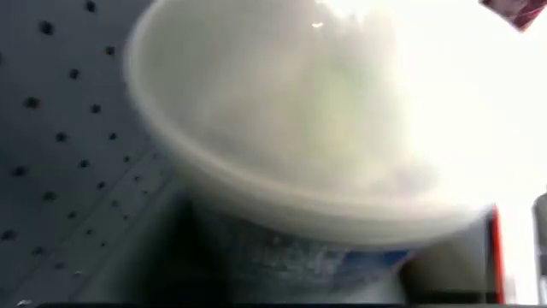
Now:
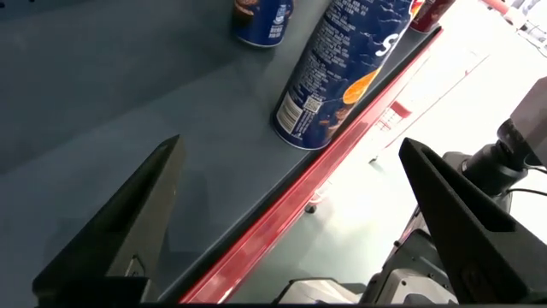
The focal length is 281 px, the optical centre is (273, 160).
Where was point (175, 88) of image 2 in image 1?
out of view
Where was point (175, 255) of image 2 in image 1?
out of view
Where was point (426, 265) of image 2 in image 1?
out of view
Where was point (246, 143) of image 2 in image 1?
out of view
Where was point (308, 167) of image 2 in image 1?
out of view
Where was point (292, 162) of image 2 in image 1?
out of view
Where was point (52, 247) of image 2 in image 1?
out of view
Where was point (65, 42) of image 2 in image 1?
out of view
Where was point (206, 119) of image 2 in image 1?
out of view
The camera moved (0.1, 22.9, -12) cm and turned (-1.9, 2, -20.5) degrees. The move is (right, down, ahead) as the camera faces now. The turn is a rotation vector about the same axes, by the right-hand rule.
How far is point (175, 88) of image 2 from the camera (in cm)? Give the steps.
Same point in image 1: out of view, so can't triangulate
Depth: about 26.4 cm
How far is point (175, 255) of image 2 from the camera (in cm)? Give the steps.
Same point in image 1: out of view, so can't triangulate
Depth: about 18.8 cm
